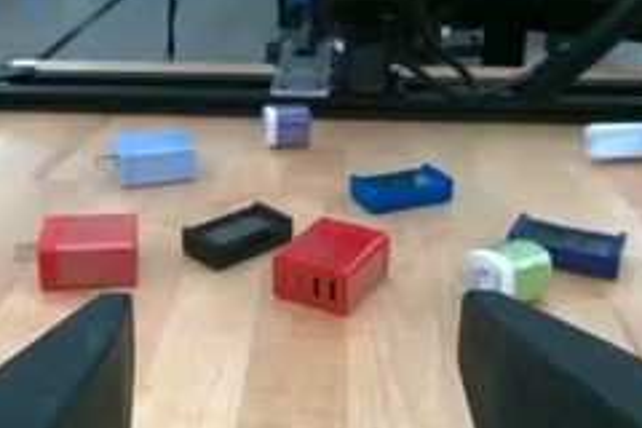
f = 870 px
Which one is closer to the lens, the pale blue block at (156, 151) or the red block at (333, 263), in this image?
The red block

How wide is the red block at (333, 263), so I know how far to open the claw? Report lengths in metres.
0.058 m

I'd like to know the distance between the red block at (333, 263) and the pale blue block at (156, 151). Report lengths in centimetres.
20.9 cm

